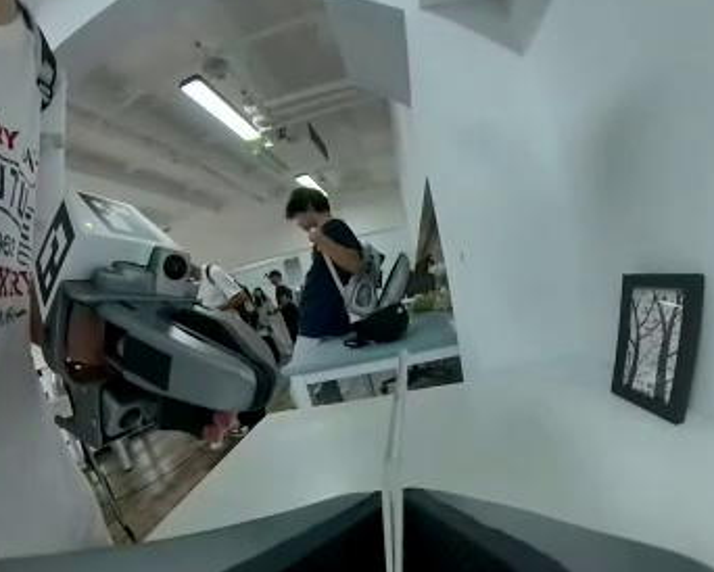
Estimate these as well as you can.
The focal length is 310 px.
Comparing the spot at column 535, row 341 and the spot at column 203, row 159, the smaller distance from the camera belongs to the spot at column 535, row 341.
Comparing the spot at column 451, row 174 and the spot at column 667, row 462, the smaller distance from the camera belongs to the spot at column 667, row 462.
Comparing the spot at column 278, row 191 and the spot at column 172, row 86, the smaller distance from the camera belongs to the spot at column 172, row 86.
